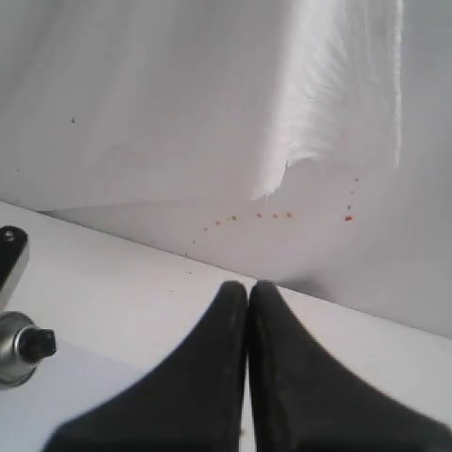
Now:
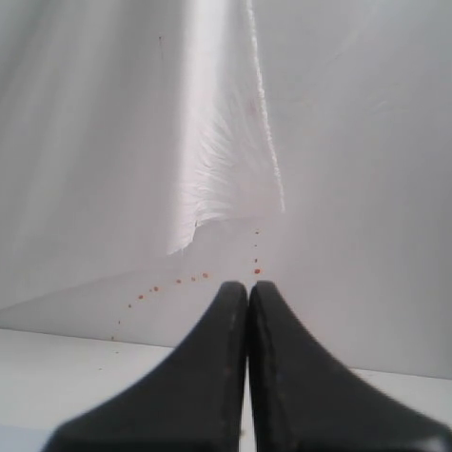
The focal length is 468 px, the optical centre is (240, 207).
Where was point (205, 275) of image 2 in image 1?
[288, 214]
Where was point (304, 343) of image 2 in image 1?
on the gripper
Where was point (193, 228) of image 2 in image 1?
[283, 170]
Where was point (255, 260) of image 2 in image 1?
[348, 207]
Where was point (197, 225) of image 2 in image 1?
[288, 164]
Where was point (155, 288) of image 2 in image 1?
[233, 217]
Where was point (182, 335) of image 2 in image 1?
[256, 266]
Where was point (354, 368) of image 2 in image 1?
[438, 335]
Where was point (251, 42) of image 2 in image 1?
out of view
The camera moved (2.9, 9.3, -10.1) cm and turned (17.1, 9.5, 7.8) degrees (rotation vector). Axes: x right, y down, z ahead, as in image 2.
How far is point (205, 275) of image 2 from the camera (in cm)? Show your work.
Match in image 1: (288, 214)
Lens distortion: small
Without the rotation = (288, 214) rotated by (-17.1, -9.5, -7.8) degrees = (221, 357)
Shift in y = 357 - 275 = 82 px
Pixels from centre = 357 - 207 = 150 px
Depth = (focal length · move down - pixels from centre · move ahead) / shift = (468 · 9.3 - 150 · (-10.1)) / 82 = (4352.4 - (-1515)) / 82 = 5867.4 / 82 = 71.6 cm
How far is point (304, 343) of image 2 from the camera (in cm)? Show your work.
Match in image 1: it moves with the camera, so can't triangulate
Depth ≈ 8.5 cm
